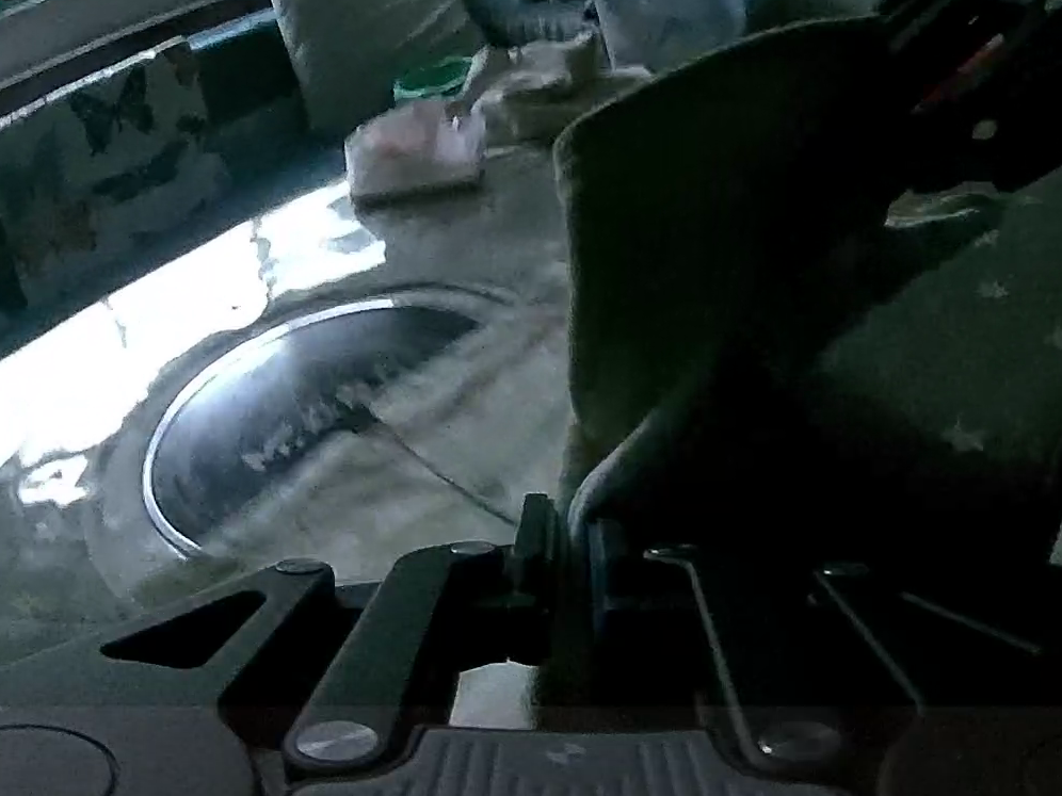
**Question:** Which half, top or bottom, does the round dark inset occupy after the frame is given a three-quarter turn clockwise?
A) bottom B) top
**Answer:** A)

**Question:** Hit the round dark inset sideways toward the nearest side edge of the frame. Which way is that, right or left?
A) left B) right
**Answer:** A)

